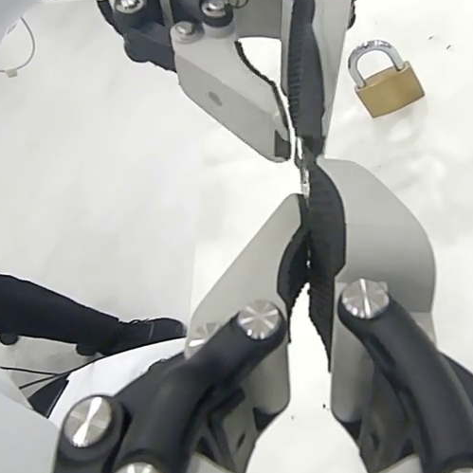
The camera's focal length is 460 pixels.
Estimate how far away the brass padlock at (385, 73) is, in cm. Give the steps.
Actual size ≈ 4.2 cm
Edges: (355, 89), (408, 63)
Apparent size = √((408 - 355)² + (89 - 63)²) = 59 px
Distance from the camera = focal length × actual size / apparent size = 460 × 4.2 / 59 = 32.7 cm
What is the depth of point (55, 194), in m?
2.106
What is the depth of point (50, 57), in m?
3.325
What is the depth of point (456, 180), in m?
0.291
